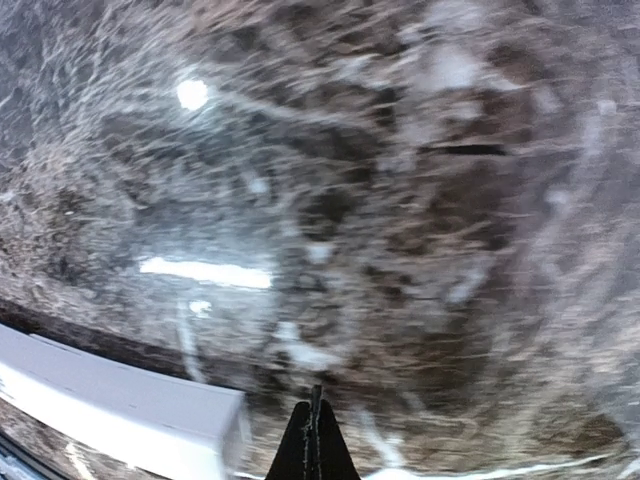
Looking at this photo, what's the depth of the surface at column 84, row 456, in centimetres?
About 14.4 cm.

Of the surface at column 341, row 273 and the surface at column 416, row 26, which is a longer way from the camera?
The surface at column 341, row 273.

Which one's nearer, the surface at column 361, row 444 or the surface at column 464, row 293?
The surface at column 464, row 293.

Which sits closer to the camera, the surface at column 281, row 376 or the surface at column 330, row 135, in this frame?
The surface at column 330, row 135.

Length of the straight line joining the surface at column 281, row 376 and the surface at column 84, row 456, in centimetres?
About 16.1 cm.

